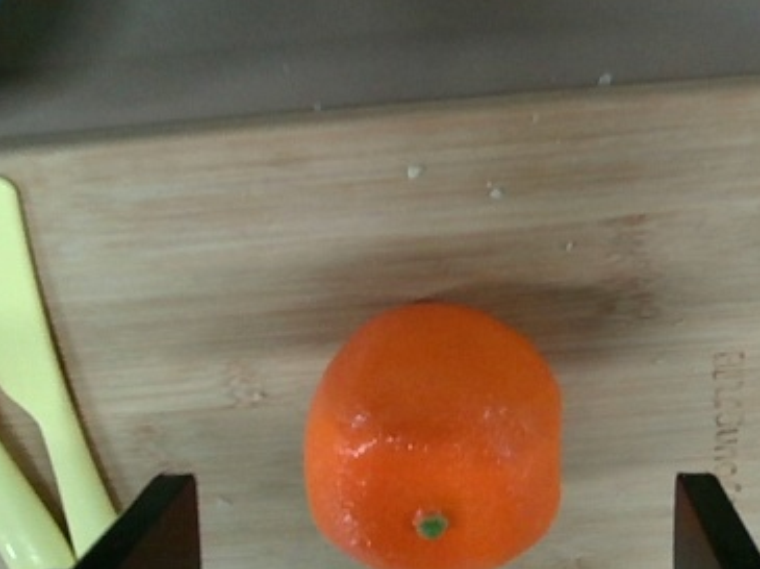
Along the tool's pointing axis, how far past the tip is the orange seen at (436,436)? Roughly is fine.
About 0.03 m along the axis.

